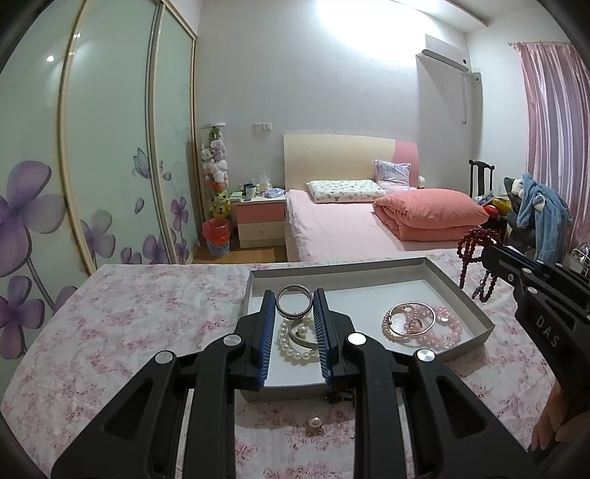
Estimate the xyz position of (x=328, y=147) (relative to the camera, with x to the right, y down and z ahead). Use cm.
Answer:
(33.1, -89.1, 205.5)

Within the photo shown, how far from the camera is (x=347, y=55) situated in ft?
5.642

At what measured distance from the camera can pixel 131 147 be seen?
3.208ft

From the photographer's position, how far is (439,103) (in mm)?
1941

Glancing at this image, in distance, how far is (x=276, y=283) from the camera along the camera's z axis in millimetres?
357

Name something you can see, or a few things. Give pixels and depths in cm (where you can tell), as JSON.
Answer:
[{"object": "grey tray", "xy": [476, 310], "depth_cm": 24.0}, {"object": "thin silver bangle", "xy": [408, 319]}, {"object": "floral tablecloth", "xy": [140, 313], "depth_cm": 29.0}, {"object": "dark red bead necklace", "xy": [469, 258]}, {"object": "silver ring", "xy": [294, 305]}, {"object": "silver cuff", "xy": [301, 337], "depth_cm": 26.5}]

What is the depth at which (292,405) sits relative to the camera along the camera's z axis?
0.182 m

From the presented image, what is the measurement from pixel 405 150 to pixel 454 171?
2.924ft

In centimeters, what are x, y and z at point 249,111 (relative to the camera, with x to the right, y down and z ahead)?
(-43.0, -123.1, 190.6)

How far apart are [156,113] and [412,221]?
1.721 meters

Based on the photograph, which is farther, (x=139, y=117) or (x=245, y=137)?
(x=245, y=137)

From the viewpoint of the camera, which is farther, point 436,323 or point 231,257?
point 231,257

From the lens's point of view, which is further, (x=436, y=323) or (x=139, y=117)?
(x=139, y=117)

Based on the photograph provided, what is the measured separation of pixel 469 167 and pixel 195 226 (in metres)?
3.412

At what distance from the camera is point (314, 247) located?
1.178 m

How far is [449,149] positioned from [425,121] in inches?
19.99

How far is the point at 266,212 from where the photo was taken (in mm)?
1978

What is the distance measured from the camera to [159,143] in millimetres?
1276
